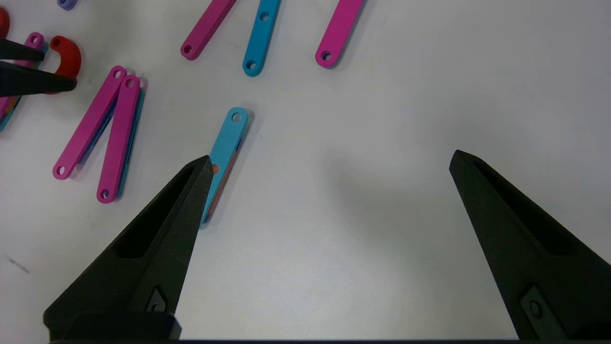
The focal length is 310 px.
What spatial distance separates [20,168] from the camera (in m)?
0.334

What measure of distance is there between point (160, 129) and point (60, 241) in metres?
0.150

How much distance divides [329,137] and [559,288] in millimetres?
212

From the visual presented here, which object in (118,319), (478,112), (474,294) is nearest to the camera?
(118,319)

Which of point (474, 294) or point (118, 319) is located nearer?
point (118, 319)

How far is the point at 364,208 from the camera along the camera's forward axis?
253mm

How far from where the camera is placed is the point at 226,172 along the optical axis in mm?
281

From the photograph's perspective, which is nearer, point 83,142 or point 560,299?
point 560,299

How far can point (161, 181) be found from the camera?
11.67 inches

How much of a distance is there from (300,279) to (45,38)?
1.315 feet

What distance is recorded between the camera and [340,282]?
246mm

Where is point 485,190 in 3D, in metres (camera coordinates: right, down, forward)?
(0.056, 0.005, 0.098)

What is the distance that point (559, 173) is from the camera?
9.02 inches

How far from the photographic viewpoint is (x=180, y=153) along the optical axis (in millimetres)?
297

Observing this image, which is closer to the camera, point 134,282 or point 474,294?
point 134,282

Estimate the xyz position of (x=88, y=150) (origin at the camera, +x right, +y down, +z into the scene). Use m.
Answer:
(-0.227, -0.026, 0.319)

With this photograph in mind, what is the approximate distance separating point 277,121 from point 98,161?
0.192 m

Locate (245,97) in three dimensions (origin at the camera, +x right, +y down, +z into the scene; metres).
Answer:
(-0.059, -0.074, 0.293)

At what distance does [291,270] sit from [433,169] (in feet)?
0.462

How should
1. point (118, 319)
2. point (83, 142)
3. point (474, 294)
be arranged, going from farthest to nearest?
point (83, 142)
point (474, 294)
point (118, 319)

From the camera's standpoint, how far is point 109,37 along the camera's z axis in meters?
0.341

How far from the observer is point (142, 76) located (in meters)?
0.322

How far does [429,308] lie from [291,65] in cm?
23.5
